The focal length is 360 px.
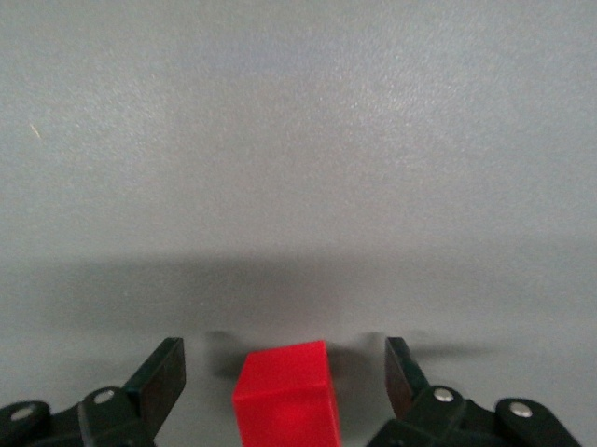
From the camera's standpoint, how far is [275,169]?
0.508 feet

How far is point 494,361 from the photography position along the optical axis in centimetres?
16.1

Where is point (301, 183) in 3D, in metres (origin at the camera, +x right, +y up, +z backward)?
(0.000, 0.018, -0.155)

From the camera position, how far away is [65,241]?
0.158m

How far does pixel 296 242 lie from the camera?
0.515 feet

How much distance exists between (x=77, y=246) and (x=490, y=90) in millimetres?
191

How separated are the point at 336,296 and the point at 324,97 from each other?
0.282 ft

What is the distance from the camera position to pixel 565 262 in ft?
0.516

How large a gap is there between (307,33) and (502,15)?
0.082 meters

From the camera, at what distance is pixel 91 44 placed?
151 mm

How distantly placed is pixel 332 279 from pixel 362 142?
0.200ft

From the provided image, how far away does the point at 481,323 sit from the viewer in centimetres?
15.9

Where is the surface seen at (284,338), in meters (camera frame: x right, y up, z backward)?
(-0.007, -0.051, -0.160)

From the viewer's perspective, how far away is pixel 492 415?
0.101 m

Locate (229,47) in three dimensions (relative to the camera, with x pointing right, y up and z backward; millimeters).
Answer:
(-30, 75, -151)

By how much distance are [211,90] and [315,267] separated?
0.088 metres

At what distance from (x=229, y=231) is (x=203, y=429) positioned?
0.303ft

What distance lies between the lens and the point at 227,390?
162 mm
